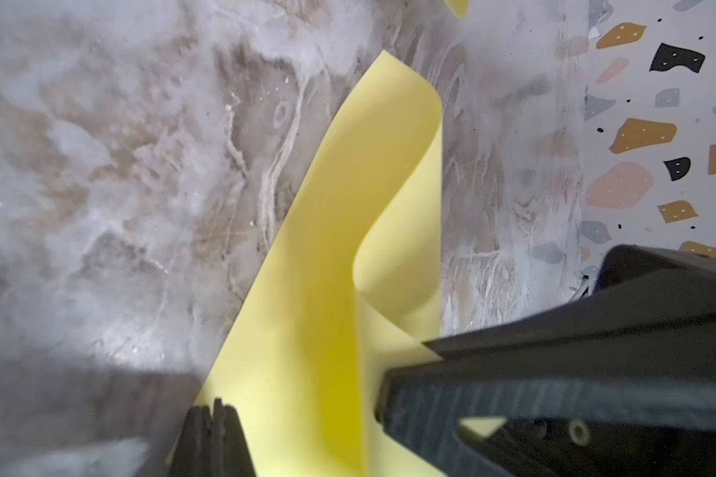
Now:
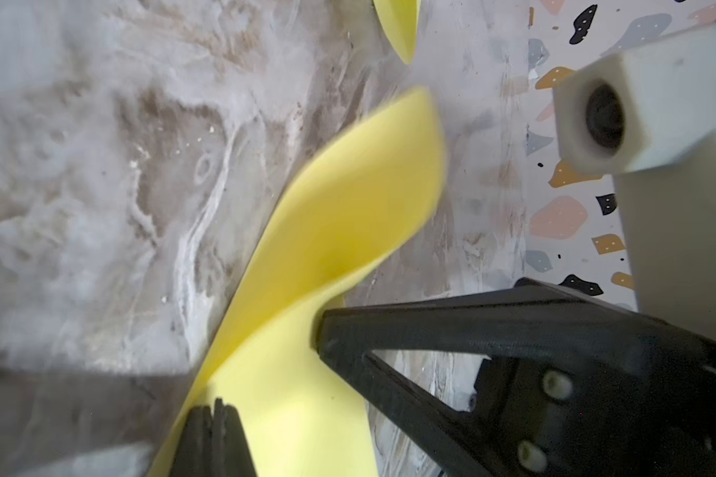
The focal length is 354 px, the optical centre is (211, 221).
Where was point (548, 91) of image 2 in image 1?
[611, 50]
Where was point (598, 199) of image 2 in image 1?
[667, 163]
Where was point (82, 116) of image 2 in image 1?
[192, 65]
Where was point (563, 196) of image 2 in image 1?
[626, 162]
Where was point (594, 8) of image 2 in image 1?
out of view
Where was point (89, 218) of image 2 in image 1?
[198, 149]
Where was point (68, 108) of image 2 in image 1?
[182, 59]
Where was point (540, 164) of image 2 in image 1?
[600, 129]
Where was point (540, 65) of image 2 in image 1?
[602, 22]
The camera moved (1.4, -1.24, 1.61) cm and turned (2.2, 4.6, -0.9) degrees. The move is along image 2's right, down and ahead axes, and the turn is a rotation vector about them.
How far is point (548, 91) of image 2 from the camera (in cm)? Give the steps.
In image 1: (611, 50)
Lens distortion: small, but non-square pixels can throw off triangulation
Estimated depth ≈ 49.1 cm
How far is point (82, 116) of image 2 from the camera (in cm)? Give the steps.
In image 1: (192, 65)
Lens distortion: small, but non-square pixels can throw off triangulation
Estimated depth ≈ 6.8 cm
